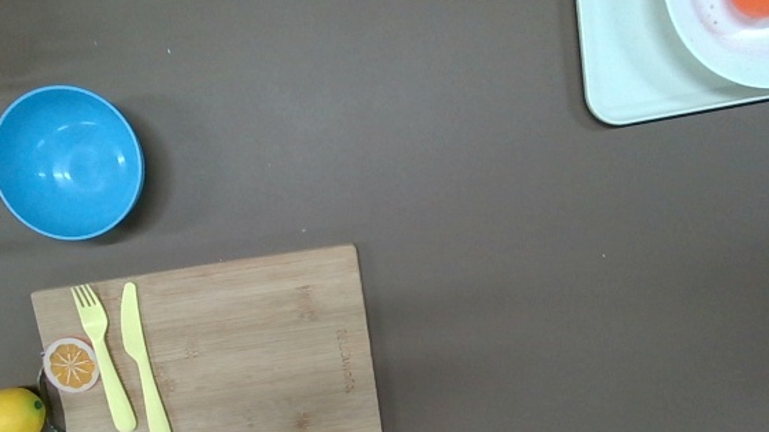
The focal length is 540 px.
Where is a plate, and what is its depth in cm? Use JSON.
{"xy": [728, 40], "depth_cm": 51.0}
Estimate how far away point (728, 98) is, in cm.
51.8
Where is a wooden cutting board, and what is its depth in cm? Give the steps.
Location: (260, 350)
Opposite edges: (60, 398), (371, 354)
Size in pixels = sqrt((371 - 60)^2 + (398 - 354)^2) = 314 px
Physical size: about 32.4 cm
Depth = focal length * physical size / size in pixels = 540 * 32.4 / 314 = 55.7 cm
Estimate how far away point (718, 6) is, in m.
0.505
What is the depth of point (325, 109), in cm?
51.8
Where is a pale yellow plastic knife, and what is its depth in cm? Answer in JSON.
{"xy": [131, 322], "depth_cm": 53.4}
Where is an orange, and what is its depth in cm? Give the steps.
Location: (70, 359)
Opposite edges: (64, 339), (76, 391)
Size in pixels = sqrt((76 - 64)^2 + (391 - 339)^2) = 53 px
Physical size: about 5.5 cm
Depth = focal length * physical size / size in pixels = 540 * 5.5 / 53 = 56.0 cm
